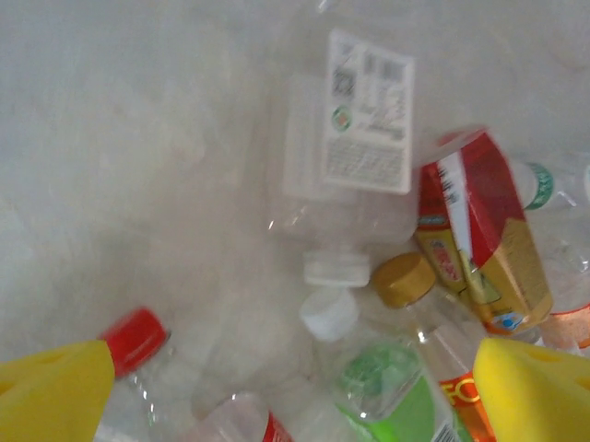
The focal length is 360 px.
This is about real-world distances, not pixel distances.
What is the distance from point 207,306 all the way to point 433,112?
235 mm

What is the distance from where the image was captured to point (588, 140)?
393mm

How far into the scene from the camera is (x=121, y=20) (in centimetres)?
20.3

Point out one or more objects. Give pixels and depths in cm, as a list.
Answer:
- red-capped bottle (136, 334): 16.2 cm

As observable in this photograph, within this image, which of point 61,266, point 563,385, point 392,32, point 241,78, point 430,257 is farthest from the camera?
point 392,32

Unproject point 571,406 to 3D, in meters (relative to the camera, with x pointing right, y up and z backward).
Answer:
(0.049, -0.032, -0.063)

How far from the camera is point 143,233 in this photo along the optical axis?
20.1 centimetres

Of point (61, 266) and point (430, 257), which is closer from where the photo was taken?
point (61, 266)

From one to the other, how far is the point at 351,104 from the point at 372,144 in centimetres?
2.5

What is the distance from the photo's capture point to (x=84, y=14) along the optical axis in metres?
0.20

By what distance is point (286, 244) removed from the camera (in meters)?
0.24

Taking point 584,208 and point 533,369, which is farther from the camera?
point 584,208

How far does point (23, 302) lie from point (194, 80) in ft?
0.50

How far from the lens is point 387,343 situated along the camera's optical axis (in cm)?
22.8

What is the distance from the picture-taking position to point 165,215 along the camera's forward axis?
0.21m

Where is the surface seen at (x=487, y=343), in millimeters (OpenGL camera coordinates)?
(49, -30, -89)

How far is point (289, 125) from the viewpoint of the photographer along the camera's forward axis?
0.24 metres

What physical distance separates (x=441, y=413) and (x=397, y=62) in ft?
0.70
